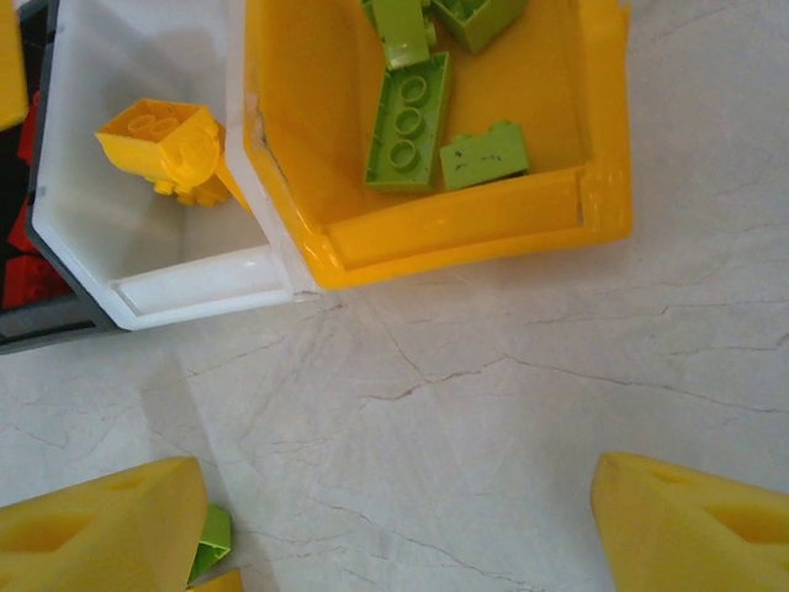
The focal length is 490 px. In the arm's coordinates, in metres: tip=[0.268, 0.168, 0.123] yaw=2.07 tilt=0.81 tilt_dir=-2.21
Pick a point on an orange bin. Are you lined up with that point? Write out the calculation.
Orange bin: at (469, 227)
Where the gripper would land if it went straight down: (509, 451)
Gap right in the image ≈ 0.000 m
Gap up in the image ≈ 0.079 m
Image right, in the arm's axes = (cos(yaw), sin(yaw)) = (cos(2.07), sin(2.07)) = (-0.479, 0.878)
Image up, in the arm's axes = (-sin(yaw), cos(yaw)) = (-0.878, -0.479)
Move = gap right × image right + gap up × image up = 0.000 × (-0.479, 0.878) + 0.079 × (-0.878, -0.479) = (-0.069, -0.038) m
Target = tip + move = (0.268, 0.168) + (-0.069, -0.038) = (0.199, 0.130) m
Distance to move = √((-0.069)² + (-0.038)²) = 0.079 m
Lined up (within 0.02 m)? 0.079 ≥ 0.02, so no
